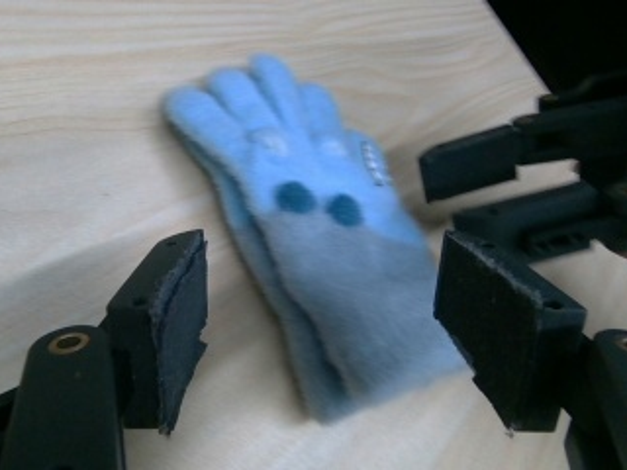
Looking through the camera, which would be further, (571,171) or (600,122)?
(571,171)

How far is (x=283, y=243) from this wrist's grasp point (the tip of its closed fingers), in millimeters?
21

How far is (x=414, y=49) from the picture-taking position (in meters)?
0.275

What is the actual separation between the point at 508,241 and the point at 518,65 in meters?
0.297

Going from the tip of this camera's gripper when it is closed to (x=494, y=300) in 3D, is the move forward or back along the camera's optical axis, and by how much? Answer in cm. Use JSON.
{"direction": "back", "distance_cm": 3.3}

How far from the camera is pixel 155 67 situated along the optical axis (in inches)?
6.05

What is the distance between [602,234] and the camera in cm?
13.4

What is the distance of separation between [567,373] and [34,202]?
0.423 feet

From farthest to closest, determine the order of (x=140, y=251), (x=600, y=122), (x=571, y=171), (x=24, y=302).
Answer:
(x=571, y=171) > (x=600, y=122) > (x=140, y=251) > (x=24, y=302)

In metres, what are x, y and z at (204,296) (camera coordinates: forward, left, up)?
(0.099, 0.026, -0.015)

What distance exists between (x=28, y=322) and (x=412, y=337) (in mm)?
103

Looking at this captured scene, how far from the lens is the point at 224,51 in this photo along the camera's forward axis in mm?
177

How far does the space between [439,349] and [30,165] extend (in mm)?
127

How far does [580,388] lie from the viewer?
0.068 m

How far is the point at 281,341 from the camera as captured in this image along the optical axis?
0.139m

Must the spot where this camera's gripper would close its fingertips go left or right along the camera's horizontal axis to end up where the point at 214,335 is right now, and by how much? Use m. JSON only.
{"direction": "left", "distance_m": 0.032}

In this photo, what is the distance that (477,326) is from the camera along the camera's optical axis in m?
0.087

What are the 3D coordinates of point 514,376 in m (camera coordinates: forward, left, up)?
(0.075, -0.034, -0.024)

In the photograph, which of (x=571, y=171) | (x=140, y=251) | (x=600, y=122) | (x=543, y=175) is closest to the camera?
(x=140, y=251)

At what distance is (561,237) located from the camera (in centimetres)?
13.9

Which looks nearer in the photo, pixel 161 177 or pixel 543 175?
pixel 161 177

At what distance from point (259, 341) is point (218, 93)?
3.54 inches

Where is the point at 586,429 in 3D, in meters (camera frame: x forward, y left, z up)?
(0.065, -0.040, -0.029)

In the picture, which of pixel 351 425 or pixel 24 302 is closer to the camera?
pixel 24 302

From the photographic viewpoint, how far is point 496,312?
80mm

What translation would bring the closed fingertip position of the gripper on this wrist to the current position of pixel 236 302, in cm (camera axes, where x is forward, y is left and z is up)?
(2.2, 2.7, -1.4)

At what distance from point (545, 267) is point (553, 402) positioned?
20.7 cm
